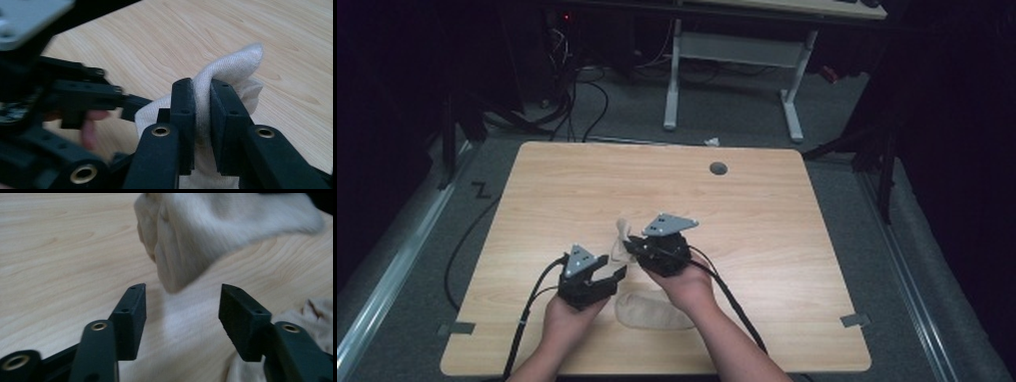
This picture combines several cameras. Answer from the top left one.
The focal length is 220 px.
- What's the range from the camera to the cream ribbed sock located at x=231, y=66?
- About 11.6 cm
- What's the range from the camera to the surface at x=108, y=171?
- About 6.1 cm
- What's the range from the camera to the wooden table located at x=296, y=29?
- About 31.9 cm
- What's the range from the camera to the surface at x=144, y=147?
- About 6.3 cm
- What's the range from the camera to the surface at x=299, y=25?
- About 32.3 cm
- What's the range from the camera to the surface at x=14, y=113?
- About 12.2 cm
- Depth to the surface at x=167, y=149, please.
- About 6.2 cm
- Find the distance between the surface at x=5, y=29 and the camera.
- About 10.1 cm
